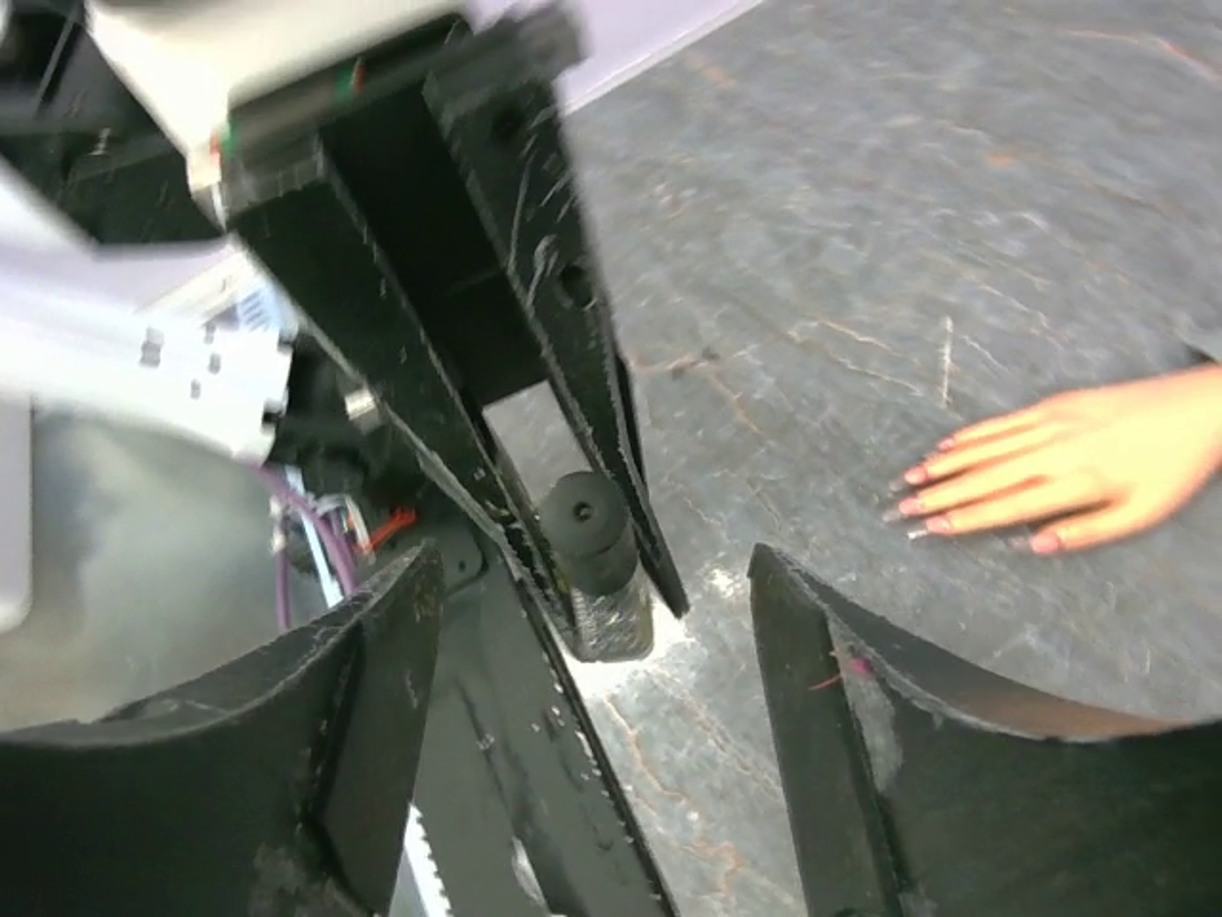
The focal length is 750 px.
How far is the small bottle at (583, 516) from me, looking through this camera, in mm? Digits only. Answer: 152
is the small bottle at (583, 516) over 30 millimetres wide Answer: nope
